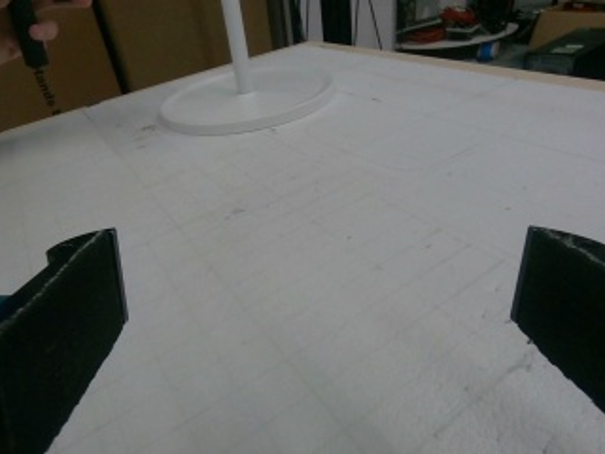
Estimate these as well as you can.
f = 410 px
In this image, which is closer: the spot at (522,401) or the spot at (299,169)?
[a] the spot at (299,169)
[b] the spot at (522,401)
b
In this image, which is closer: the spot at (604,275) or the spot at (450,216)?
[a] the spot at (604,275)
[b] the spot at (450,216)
a
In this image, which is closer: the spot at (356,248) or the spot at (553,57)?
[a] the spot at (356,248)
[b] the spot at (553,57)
a
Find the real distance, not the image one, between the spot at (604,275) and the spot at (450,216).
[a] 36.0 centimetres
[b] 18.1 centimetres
b
